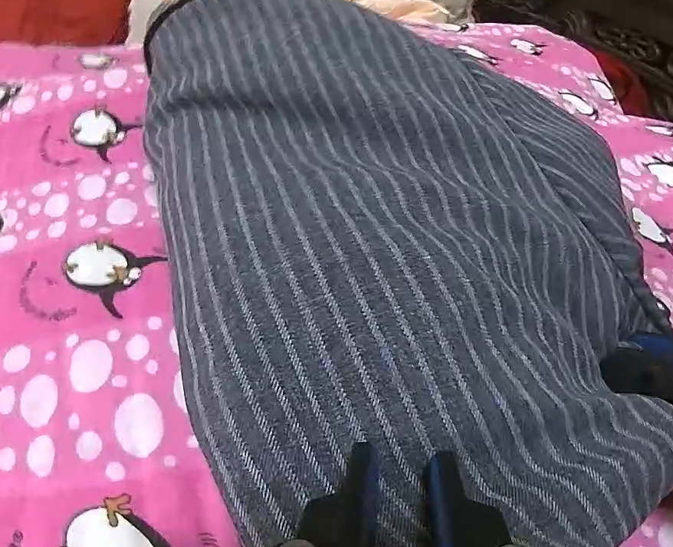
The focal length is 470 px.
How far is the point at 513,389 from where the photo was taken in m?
0.12

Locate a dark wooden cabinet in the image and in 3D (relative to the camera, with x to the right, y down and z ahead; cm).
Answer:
(651, 30), at (60.2, -53.6, 71.6)

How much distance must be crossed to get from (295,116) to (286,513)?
15.3 cm

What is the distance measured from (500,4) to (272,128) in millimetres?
1249

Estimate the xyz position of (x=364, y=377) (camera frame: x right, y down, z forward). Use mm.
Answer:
(7, 28, 125)

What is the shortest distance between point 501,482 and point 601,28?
109.5cm

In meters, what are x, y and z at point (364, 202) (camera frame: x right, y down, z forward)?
(0.009, -0.024, 0.162)

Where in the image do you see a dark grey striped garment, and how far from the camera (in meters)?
(373, 255), 0.146 meters

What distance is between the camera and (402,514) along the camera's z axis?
10.3 cm

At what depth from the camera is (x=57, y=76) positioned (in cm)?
31.9

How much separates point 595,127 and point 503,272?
0.38m

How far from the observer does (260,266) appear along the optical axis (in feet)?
0.49

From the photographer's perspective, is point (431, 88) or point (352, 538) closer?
point (352, 538)

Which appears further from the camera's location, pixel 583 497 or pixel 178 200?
pixel 178 200

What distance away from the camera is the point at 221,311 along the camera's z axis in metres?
0.14

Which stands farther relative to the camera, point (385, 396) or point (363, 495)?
point (385, 396)

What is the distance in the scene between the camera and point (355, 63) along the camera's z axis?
0.20m

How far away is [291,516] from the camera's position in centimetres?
10.5

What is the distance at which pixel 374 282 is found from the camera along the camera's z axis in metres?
0.14
